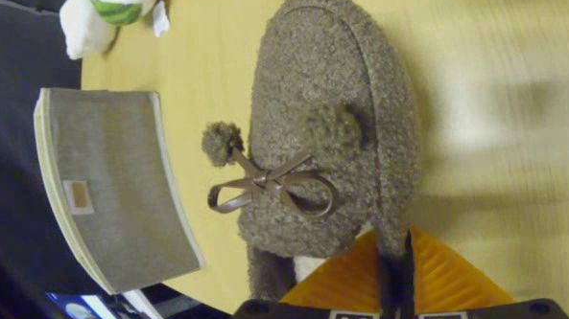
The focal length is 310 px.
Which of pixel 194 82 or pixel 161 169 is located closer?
pixel 194 82

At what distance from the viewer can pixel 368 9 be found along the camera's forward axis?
0.664 ft

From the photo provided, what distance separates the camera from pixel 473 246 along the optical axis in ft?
0.602

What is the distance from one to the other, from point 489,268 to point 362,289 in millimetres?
149

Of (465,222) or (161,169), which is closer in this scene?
(465,222)

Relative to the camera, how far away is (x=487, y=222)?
17.4cm

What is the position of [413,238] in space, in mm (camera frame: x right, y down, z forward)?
(55, 43, 130)

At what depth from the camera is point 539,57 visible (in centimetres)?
13.3

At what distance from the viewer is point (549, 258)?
150mm

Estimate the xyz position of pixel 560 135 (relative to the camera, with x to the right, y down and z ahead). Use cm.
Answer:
(16.6, -0.9, 13.4)

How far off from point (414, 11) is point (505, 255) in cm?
21.7

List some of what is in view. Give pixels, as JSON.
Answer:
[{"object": "fuzzy brown shoe", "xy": [331, 119]}, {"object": "grey box", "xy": [111, 187]}]

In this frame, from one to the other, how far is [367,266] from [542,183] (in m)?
0.136

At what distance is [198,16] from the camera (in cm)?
33.4

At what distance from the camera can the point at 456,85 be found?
0.172 metres

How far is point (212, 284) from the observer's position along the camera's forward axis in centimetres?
42.1

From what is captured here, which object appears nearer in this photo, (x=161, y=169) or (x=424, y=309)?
(x=424, y=309)

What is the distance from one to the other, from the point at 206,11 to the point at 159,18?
0.113 metres
